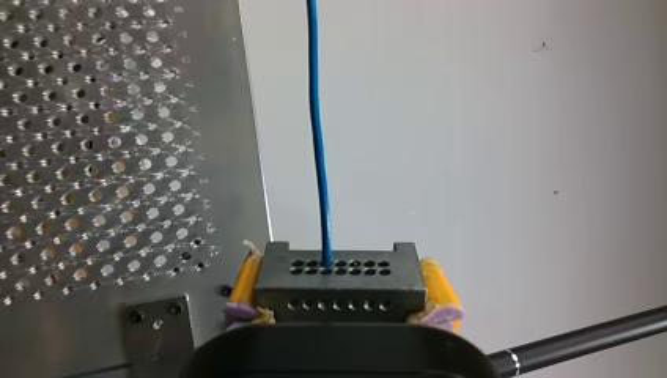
The z-distance from the camera to the spot at <98, 254> is 14.9 inches.
The spot at <173, 88> is at a depth of 15.3 inches.
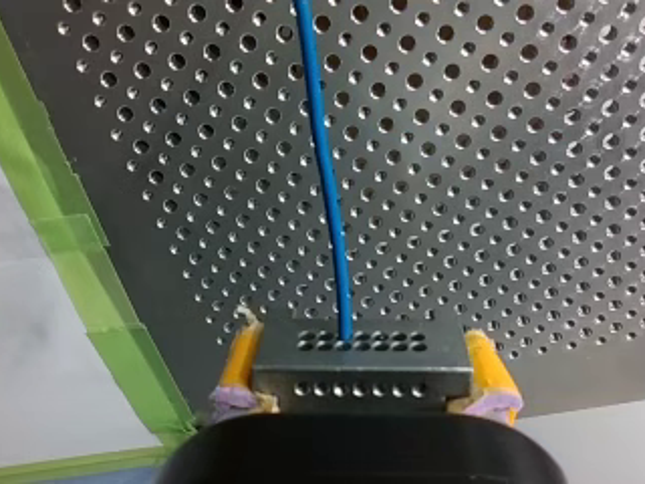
The z-distance from the camera to the bench at pixel <579, 152> is 13.5 inches.
The spot at <117, 160> is at a depth of 14.3 inches.
